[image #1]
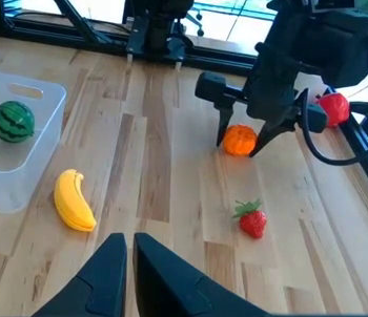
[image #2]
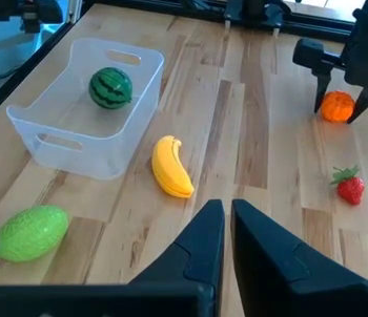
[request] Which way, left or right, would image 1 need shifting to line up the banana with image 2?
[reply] right
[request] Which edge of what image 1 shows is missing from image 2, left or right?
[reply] right
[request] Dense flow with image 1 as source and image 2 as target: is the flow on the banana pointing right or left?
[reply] right
